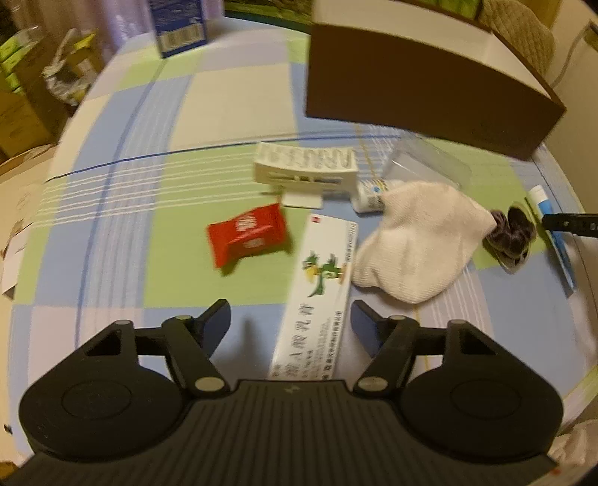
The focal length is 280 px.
If a person has spotted the red snack packet seen at (260, 228), is looking rightward in the picture the right advice for finding the small white bottle seen at (366, 199)?
A) yes
B) no
Answer: A) yes
If the photo were rotated 180 degrees, which side of the small white bottle seen at (366, 199) would the red snack packet seen at (260, 228) be on, left or right?
A) left
B) right
Answer: B) right
